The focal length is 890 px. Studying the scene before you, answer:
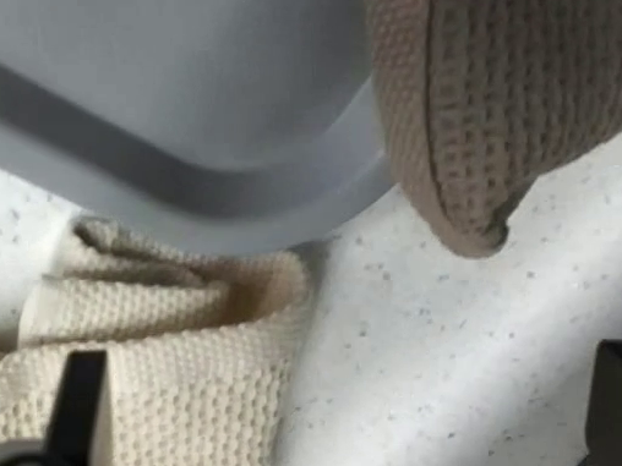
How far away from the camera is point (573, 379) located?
36.0cm

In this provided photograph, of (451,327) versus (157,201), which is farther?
(451,327)

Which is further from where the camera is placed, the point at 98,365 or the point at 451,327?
the point at 451,327

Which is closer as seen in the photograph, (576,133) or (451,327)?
(576,133)

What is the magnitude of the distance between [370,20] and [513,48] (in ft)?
0.11

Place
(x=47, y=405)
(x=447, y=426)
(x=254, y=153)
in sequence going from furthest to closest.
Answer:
(x=447, y=426)
(x=254, y=153)
(x=47, y=405)

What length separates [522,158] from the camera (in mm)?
221

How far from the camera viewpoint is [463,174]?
0.22 metres

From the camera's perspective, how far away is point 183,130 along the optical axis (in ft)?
0.81

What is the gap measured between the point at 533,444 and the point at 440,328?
0.08 m

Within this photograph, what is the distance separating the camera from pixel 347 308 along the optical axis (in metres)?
0.30

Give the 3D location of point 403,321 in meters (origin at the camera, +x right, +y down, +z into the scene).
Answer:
(0.031, 0.031, 0.315)

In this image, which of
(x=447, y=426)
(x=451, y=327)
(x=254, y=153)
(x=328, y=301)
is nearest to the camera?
(x=254, y=153)

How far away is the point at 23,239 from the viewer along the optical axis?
0.25m

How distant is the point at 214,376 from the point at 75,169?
7.7cm

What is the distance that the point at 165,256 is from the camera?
0.26m

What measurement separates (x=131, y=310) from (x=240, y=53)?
0.08m

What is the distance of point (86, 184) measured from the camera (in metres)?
0.23

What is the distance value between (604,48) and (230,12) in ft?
0.30

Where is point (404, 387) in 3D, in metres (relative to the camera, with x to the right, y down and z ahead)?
(0.033, 0.056, 0.331)

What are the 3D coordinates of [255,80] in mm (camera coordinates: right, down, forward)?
(-16, -42, 248)

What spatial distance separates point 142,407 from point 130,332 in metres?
0.02

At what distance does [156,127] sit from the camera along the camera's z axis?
0.24 metres
